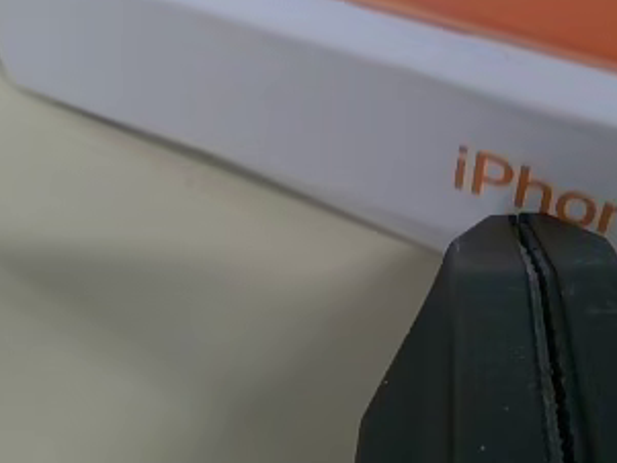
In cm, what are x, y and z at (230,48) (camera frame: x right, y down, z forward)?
(-1.0, -2.3, 10.4)

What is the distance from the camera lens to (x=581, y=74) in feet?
0.288

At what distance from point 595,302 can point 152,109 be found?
75 millimetres

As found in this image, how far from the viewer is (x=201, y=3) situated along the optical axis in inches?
4.06

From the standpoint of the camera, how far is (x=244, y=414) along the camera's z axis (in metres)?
0.108

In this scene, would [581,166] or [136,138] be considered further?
[136,138]

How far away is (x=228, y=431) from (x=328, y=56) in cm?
4.8

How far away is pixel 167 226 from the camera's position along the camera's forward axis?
0.415 ft

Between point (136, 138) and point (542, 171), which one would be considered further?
point (136, 138)

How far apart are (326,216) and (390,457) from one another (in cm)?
6.8

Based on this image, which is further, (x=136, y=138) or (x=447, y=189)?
(x=136, y=138)

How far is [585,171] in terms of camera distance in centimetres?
8.7

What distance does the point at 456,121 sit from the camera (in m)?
0.092

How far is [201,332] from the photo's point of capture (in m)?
0.115

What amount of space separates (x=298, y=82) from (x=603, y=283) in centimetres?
4.8

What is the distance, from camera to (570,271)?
0.232 ft

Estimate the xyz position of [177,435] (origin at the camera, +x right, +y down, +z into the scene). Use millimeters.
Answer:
(-16, 25, 106)

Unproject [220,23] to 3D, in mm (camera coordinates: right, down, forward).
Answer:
(-11, -26, 102)

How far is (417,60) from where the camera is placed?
9.2cm

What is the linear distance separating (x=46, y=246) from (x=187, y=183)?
0.022 metres
